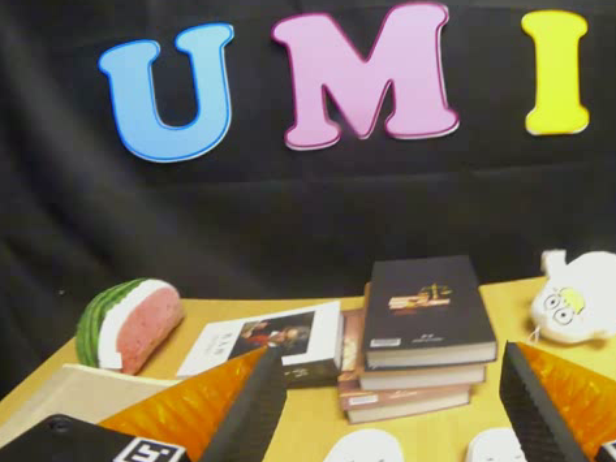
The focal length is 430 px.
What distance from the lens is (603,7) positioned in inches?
26.43

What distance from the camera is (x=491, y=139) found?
0.842 metres

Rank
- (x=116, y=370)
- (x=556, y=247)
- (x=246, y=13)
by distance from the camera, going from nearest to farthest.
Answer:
(x=116, y=370) → (x=246, y=13) → (x=556, y=247)

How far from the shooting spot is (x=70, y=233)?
41.15 inches

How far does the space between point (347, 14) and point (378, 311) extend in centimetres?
66.5

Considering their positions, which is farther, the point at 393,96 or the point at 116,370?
the point at 393,96

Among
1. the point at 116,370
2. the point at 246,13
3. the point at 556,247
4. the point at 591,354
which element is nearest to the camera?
the point at 591,354

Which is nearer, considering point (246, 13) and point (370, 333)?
point (370, 333)

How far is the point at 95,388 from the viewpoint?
0.432 meters

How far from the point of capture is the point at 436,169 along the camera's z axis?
2.905ft

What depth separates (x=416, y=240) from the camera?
0.956m

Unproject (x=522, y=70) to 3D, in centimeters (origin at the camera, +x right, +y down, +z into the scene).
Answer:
(45.2, -39.1, 76.9)

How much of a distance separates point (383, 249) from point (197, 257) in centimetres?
45.2

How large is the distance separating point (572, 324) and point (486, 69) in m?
0.615

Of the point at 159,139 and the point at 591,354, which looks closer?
the point at 591,354

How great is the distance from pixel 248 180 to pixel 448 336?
0.614 metres

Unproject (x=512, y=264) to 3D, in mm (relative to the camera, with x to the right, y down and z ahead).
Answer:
(488, 106, 951)

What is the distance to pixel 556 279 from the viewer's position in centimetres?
59.8

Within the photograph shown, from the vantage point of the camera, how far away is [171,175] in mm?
969

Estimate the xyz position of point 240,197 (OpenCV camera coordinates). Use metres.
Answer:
(-0.157, -0.085, 0.969)

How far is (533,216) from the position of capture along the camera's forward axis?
2.953 feet

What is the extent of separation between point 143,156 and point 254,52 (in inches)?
15.00

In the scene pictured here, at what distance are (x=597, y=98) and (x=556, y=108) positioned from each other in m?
0.115
